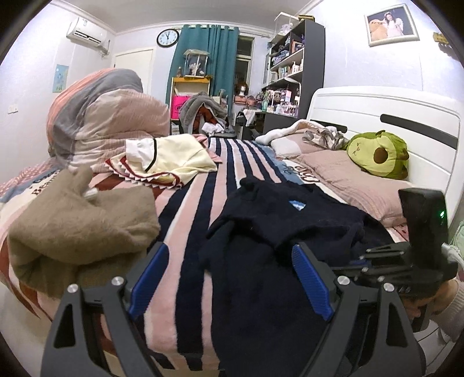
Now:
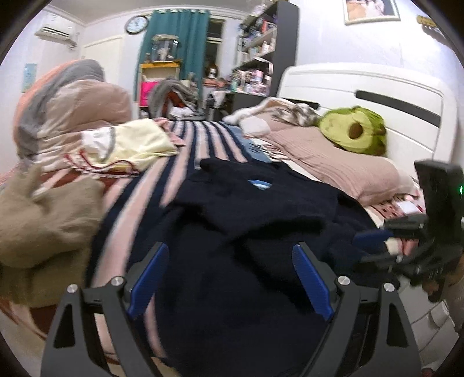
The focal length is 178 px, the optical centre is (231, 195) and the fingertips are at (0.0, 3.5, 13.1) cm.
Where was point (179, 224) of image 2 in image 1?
[230, 237]
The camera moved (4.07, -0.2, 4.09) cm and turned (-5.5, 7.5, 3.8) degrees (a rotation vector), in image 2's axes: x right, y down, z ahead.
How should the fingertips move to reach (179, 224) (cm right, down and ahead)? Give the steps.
In image 1: (230, 237)
Lens distortion: too large to triangulate
Depth by eye ≈ 24.6 cm
Right of the camera ≈ -7.5 cm
Down from the camera ≈ 4.2 cm
Offset = (right, down, depth) − fingertips = (-7.5, 4.2, 24.6) − (0.0, 3.5, 13.1) = (-7.5, 0.7, 11.5) cm
Would closing now pinch that exact spot? no
